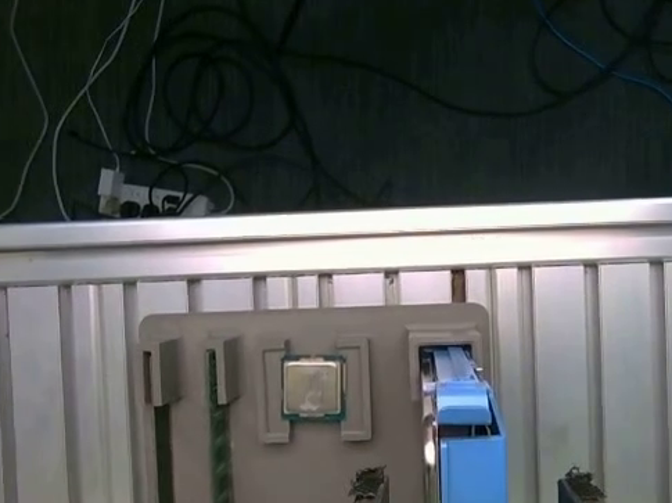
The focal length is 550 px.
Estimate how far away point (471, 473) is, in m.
0.17
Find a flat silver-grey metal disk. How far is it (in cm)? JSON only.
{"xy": [464, 446], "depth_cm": 17.0}
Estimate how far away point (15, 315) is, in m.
0.33
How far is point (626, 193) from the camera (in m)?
1.12
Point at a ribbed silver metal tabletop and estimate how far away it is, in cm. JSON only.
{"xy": [669, 358], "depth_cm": 32.6}
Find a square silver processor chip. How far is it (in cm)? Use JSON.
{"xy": [312, 387], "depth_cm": 30.8}
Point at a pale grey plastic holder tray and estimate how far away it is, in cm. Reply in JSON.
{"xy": [394, 333], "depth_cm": 32.0}
